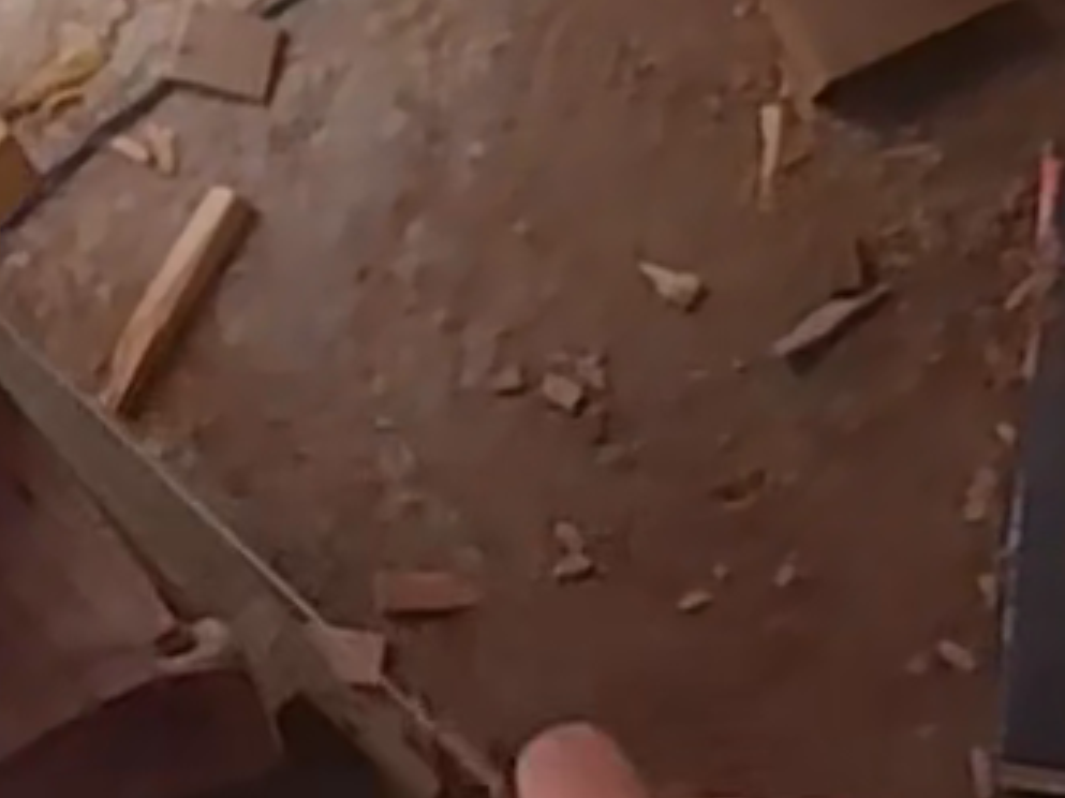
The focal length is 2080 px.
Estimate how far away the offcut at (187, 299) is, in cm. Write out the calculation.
Opposite edges: (239, 192), (108, 408)
Real span ≈ 14.6 cm
Apparent span = √((239 - 108)² + (408 - 192)²) = 253 px
Depth = focal length × real span / apparent span = 2080 × 14.6 / 253 = 120.0 cm
